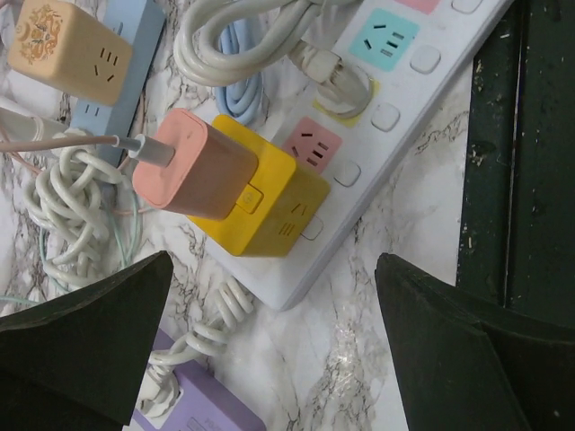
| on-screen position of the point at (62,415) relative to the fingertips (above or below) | Below |
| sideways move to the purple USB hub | 5 cm to the left |
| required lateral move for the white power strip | Right |
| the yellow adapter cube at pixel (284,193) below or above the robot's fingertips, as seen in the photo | Above |
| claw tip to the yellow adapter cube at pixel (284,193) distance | 4 cm |
